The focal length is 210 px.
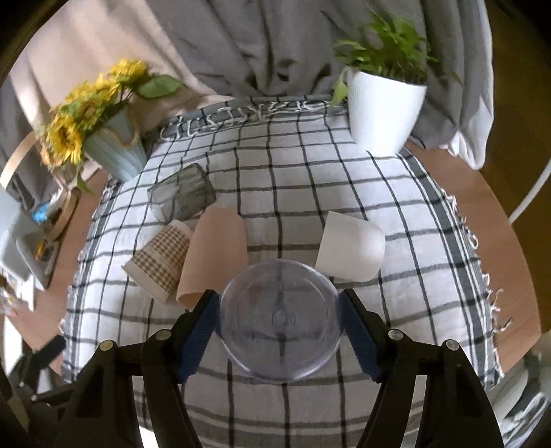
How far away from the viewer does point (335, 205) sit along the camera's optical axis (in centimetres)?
28.9

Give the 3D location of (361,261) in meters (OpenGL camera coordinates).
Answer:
(0.079, -0.023, -0.191)

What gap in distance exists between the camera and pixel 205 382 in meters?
0.185

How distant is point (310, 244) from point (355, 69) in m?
0.272

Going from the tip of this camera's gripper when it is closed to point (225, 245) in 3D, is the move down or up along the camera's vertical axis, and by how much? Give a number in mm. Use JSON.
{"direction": "up", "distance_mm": 28}

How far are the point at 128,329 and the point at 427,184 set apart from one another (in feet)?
1.691

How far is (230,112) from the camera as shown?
41.7cm

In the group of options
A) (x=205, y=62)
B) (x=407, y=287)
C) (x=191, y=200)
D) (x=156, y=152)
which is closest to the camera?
(x=407, y=287)

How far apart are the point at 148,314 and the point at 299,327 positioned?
0.783 ft

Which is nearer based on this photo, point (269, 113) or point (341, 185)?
point (341, 185)

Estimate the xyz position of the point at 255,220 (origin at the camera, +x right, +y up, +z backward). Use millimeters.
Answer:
(-31, 22, -290)

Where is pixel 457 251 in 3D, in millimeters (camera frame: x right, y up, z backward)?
(257, -21, -223)

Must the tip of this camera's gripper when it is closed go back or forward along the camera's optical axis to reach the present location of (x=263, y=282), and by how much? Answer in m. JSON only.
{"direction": "back", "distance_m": 0.020}

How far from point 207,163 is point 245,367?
37.1 centimetres

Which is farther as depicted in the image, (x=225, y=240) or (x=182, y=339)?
(x=225, y=240)

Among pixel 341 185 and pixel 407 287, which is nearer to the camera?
pixel 407 287

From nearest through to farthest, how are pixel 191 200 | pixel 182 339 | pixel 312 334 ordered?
1. pixel 182 339
2. pixel 312 334
3. pixel 191 200

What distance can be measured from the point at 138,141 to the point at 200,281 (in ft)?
1.312

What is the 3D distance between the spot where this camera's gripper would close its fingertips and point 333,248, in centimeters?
8.3

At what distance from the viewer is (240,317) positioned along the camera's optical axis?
3.87 inches

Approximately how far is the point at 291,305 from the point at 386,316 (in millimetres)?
161

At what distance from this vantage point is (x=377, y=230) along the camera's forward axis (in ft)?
0.645

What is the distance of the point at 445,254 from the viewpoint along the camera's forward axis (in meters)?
0.226

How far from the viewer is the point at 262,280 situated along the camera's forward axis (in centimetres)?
11.0

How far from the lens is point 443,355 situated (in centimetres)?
5.7

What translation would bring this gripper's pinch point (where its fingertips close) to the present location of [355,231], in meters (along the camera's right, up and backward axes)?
(0.073, 0.042, -0.065)

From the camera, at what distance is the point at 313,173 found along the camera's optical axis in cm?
32.7
